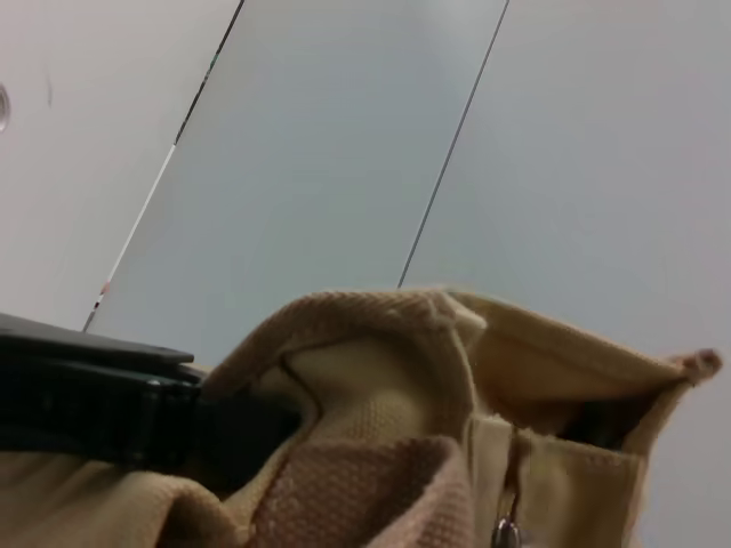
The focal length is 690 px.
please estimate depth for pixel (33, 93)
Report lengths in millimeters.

~755 mm

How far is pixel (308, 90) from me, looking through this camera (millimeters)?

~822 mm

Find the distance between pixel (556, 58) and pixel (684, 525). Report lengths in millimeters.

~426 mm

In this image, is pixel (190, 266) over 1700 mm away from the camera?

no

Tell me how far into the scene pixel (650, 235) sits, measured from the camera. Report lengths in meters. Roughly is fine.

~0.56 m

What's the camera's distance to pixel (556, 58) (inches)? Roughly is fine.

~26 in

